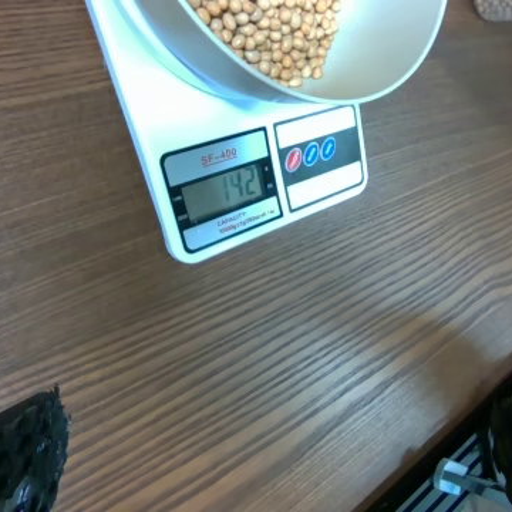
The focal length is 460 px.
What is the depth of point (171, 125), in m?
0.23
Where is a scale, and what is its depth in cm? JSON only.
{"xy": [253, 162], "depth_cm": 26.7}
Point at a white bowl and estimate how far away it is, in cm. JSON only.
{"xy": [390, 27], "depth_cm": 24.2}
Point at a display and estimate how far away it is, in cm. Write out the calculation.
Pixel: (228, 191)
Endpoints: (218, 176), (230, 211)
Apparent span = √((230 − 218)² + (211 − 176)²) = 37 px
Physical span ≈ 2.1 cm
Distance from the camera = focal length × physical span ÷ apparent span = 460 × 2.1 ÷ 37 = 26.1 cm
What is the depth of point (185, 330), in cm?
27.1
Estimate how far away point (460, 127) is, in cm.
40.5
